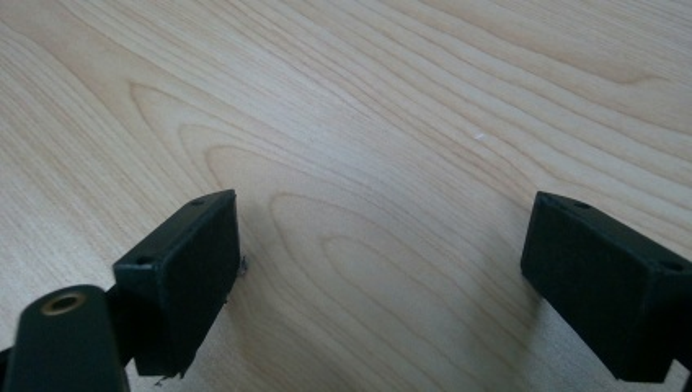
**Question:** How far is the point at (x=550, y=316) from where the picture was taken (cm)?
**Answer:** 9.5

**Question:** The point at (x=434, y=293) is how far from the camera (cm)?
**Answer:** 9.7

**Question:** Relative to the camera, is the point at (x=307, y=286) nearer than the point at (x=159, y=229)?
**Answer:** no

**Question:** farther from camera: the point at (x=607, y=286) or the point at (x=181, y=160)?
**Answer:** point at (x=181, y=160)

